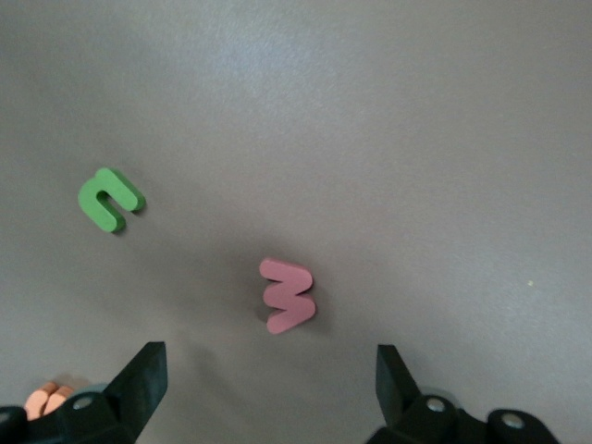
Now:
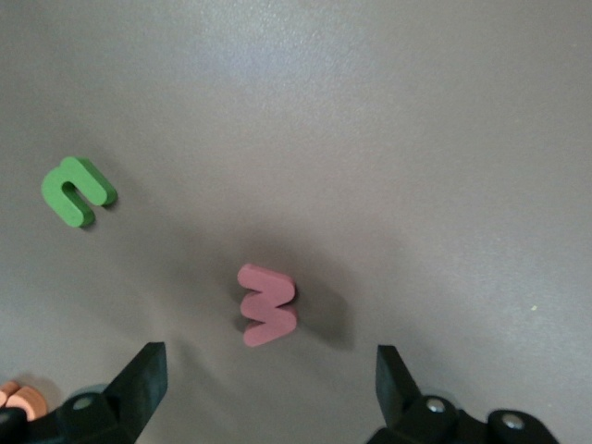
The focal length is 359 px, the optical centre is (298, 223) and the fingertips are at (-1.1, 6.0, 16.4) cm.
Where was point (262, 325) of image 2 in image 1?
[284, 313]
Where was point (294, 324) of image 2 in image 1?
[313, 309]
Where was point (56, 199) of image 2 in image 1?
[92, 207]
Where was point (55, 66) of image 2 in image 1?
[87, 88]
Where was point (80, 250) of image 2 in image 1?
[112, 253]
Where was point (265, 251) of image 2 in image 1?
[283, 244]
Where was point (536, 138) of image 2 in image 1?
[519, 129]
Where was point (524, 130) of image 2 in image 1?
[508, 123]
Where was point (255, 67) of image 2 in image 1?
[266, 80]
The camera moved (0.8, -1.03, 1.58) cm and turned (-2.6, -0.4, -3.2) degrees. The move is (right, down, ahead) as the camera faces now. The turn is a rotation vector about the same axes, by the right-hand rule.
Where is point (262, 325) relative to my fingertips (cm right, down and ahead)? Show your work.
In image 1: (284, 313)
Lens distortion: small
Without the rotation = (284, 313) rotated by (2.6, 0.4, 3.2) degrees = (282, 295)
Disparity in y = 295 − 325 = -30 px
Pixels from centre = 295 − 223 = 72 px
Depth = (focal length × move down − pixels from centre × move ahead) ÷ disparity = (359 × (-1.03) − 72 × 1.58) ÷ (-30) = (-369.77 − 113.76) ÷ (-30) = -483.53 ÷ (-30) = 16.1 cm
Right of the camera = (x − centre x) × depth ÷ focal length = (262 − 298) × 16.1 ÷ 359 = -1.6 cm
Down from the camera = (y − centre y) × depth ÷ focal length = (325 − 223) × 16.1 ÷ 359 = 4.6 cm
From the fingertips = (right, down, depth) − fingertips = (-1.6, 4.6, 16.1) − (-1.1, 6.0, 16.4) = (-0.5, -1.4, -0.3) cm
Between the fingers? maybe
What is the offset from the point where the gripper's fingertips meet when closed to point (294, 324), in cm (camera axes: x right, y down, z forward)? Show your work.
In image 1: (313, 309)
Lens distortion: small
Without the rotation = (313, 309) rotated by (2.6, 0.4, 3.2) degrees = (311, 293)
Disparity in y = 293 − 324 = -31 px
Pixels from centre = 293 − 223 = 70 px
Depth = (focal length × move down − pixels from centre × move ahead) ÷ disparity = (359 × (-1.03) − 70 × 1.58) ÷ (-31) = (-369.77 − 110.6) ÷ (-31) = -480.37 ÷ (-31) = 15.5 cm
Right of the camera = (x − centre x) × depth ÷ focal length = (294 − 298) × 15.5 ÷ 359 = -0.2 cm
Down from the camera = (y − centre y) × depth ÷ focal length = (324 − 223) × 15.5 ÷ 359 = 4.4 cm
From the fingertips = (right, down, depth) − fingertips = (-0.2, 4.4, 15.5) − (-1.1, 6.0, 16.4) = (0.9, -1.6, -0.9) cm
Between the fingers? maybe
